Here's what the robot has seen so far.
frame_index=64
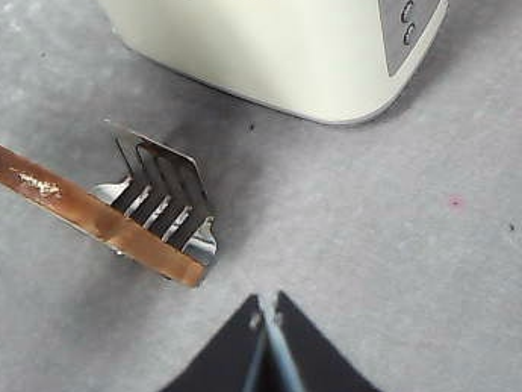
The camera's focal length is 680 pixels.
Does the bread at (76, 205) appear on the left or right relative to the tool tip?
Left.
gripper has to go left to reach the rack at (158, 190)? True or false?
True.
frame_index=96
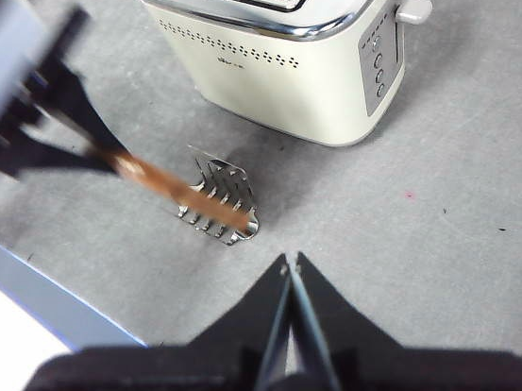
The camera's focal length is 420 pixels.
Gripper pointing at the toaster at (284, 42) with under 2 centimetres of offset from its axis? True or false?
False.
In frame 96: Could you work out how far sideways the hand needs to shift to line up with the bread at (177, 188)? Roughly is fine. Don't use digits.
Left: nine centimetres.
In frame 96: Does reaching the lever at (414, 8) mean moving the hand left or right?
Right.
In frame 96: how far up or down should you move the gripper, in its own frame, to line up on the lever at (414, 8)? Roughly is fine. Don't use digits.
Up: eight centimetres.
